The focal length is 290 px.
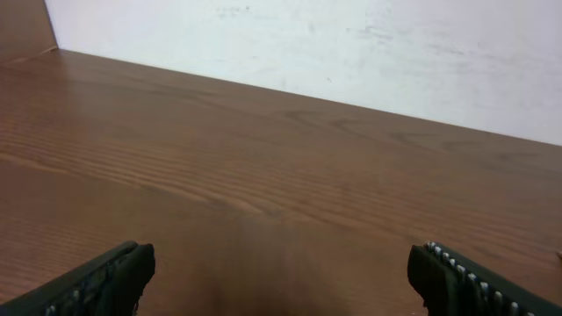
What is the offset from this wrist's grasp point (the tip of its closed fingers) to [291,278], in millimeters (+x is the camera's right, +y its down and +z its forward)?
(9, 74, 160)

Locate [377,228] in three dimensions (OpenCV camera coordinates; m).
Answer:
(0.106, 0.079, 0.321)

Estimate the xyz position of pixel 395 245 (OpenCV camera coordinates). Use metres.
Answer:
(0.121, 0.093, 0.305)

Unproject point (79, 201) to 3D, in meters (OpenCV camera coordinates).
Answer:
(-0.208, 0.044, 0.288)

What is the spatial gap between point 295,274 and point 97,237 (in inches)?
7.23

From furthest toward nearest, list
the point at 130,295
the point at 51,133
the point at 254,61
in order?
the point at 254,61, the point at 51,133, the point at 130,295

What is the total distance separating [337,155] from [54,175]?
1.166ft

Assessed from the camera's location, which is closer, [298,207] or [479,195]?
[298,207]

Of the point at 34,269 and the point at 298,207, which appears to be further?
the point at 298,207

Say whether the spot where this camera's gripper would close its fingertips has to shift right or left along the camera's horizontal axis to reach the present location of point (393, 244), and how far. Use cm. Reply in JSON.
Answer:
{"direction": "right", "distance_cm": 12.0}

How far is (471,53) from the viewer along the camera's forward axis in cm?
52.2

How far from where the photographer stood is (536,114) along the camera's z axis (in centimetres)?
56.6

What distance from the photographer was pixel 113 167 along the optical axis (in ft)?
1.104

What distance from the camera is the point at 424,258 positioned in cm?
8.5

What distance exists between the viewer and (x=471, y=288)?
0.066m

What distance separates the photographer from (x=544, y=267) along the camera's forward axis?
0.311m

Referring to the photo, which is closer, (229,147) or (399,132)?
(229,147)

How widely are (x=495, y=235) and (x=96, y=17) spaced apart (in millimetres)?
767

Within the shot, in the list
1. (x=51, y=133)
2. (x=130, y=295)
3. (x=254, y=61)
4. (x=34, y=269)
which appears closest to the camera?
(x=130, y=295)

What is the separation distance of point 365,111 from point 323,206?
0.310m

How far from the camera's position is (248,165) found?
14.94 inches

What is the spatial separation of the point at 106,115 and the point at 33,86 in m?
0.157

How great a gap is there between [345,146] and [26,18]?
0.643 meters

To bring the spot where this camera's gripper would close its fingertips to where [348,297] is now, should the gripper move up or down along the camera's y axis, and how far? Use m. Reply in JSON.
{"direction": "down", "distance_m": 0.088}

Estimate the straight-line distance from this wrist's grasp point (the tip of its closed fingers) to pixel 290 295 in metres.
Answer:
0.169

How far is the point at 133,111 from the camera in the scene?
442 mm

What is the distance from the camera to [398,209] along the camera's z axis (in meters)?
0.353
